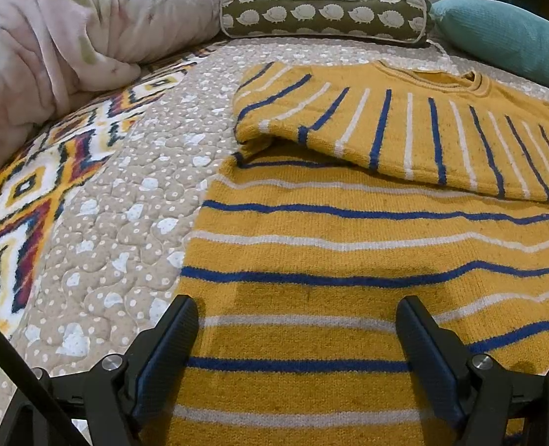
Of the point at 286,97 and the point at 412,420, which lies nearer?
the point at 412,420

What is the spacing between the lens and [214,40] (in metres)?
0.61

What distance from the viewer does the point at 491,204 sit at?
0.510 feet

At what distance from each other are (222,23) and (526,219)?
0.63 m

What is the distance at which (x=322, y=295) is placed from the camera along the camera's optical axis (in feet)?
0.42

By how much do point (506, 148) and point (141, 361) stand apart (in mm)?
278

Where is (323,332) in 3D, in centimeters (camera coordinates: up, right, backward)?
(-4.4, 1.9, -11.5)

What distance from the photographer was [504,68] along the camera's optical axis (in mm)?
410

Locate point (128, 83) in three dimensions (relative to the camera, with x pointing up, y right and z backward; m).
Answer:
(0.227, -0.245, -0.424)

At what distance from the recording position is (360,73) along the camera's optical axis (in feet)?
1.05

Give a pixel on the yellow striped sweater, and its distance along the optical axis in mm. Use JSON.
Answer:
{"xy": [400, 282], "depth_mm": 127}

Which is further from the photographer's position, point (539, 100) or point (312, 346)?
point (539, 100)

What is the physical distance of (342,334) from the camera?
113 millimetres

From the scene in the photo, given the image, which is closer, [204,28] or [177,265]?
[177,265]

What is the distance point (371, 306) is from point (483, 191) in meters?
0.12

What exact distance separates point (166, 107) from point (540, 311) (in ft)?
1.15

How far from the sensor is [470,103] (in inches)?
10.40

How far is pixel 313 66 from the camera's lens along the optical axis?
331 mm
